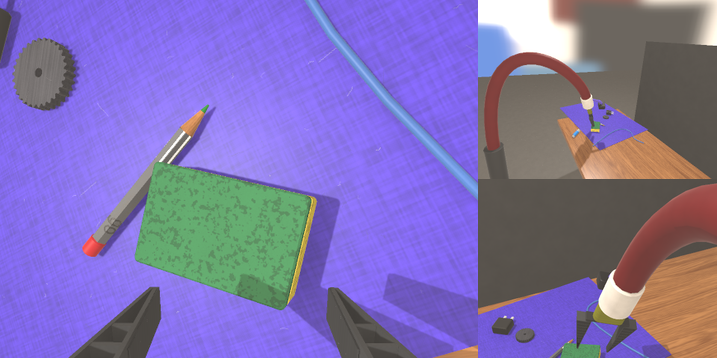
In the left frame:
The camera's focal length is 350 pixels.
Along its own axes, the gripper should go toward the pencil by 6 cm to the left and 3 cm up.
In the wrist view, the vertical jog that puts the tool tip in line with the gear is 10 cm up.
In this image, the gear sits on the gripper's left.
